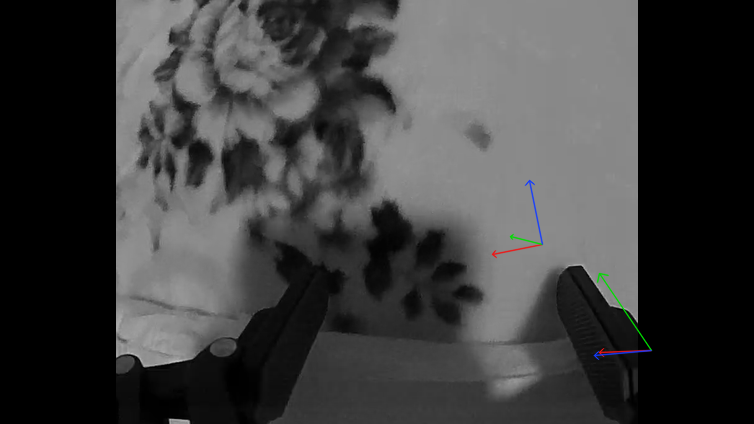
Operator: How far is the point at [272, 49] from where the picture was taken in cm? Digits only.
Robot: 17.3
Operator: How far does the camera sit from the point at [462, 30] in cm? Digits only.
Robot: 14.4
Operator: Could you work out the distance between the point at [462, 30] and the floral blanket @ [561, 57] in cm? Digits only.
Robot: 4.4
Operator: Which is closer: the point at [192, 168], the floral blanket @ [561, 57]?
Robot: floral blanket @ [561, 57]
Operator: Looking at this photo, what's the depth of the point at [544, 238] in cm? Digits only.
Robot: 12.9
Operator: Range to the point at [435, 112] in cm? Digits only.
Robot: 14.6
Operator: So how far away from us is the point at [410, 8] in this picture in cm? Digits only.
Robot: 15.2
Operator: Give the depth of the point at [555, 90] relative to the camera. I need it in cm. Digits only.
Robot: 13.1
